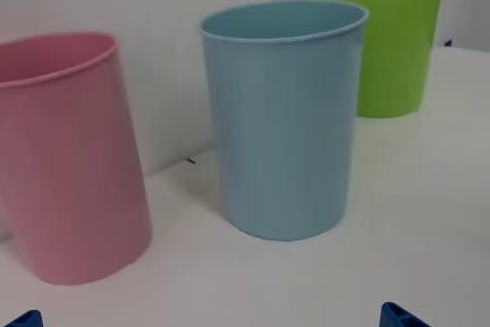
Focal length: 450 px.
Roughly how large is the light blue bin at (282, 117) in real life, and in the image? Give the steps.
True size: about 26.8 cm
Opposite edges: (284, 1), (284, 240)
Size in pixels = 240 - 1 = 239 px
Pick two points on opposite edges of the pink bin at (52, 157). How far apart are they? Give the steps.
True size: about 26.9 cm
Opposite edges: (25, 39), (73, 284)
Size in pixels = sqrt((73 - 25)^2 + (284 - 39)^2) = 250 px
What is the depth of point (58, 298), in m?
0.467
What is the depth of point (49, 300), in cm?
46.7
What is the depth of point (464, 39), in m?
1.027
